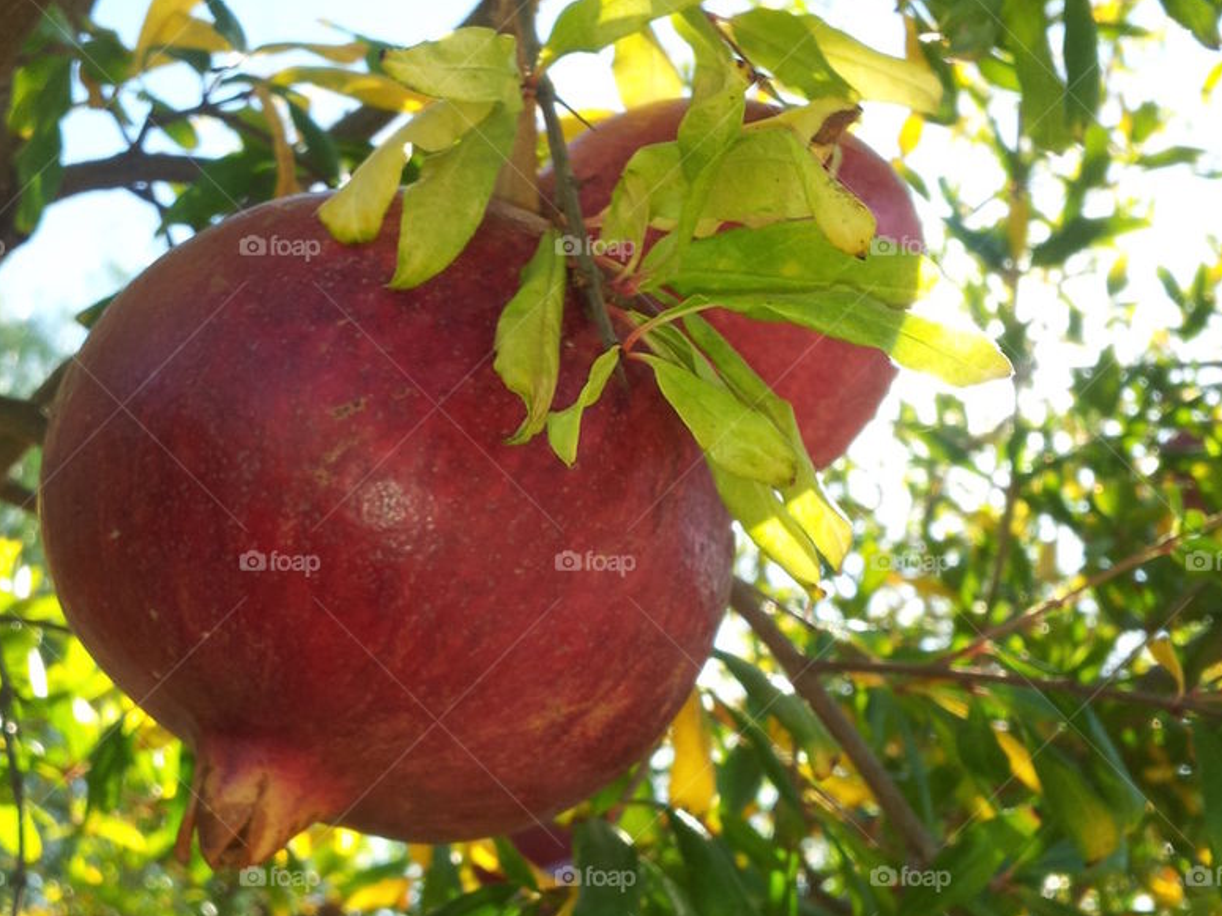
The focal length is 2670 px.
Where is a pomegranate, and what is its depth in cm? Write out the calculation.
Location: (372, 543)
Opposite edges: (82, 355), (656, 730)
Apparent span = sqrt((656 - 82)**2 + (730 - 355)**2) = 686 px
True span ~ 9.8 cm
Distance = focal length * true span / apparent span = 2670 * 9.8 / 686 = 38.1 cm
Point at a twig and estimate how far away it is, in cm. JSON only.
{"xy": [11, 760], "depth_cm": 53.5}
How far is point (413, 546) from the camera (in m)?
0.373
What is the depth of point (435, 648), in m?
0.374
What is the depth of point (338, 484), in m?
0.372
